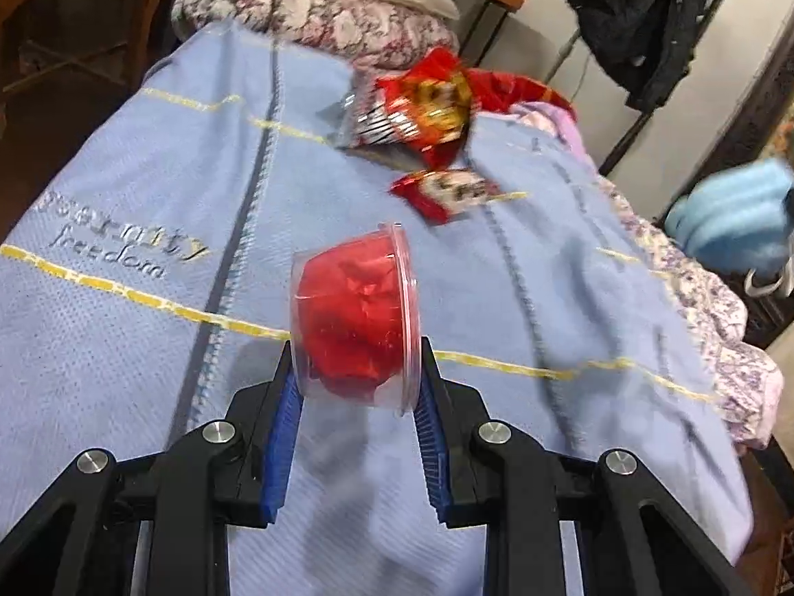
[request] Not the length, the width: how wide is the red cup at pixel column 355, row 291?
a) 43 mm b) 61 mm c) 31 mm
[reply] c
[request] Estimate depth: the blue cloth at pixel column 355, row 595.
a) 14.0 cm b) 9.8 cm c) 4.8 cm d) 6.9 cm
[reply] b
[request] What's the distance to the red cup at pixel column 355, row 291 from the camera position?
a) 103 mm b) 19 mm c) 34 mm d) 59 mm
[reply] a
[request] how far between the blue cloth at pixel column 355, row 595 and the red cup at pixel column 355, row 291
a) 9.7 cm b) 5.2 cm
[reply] a
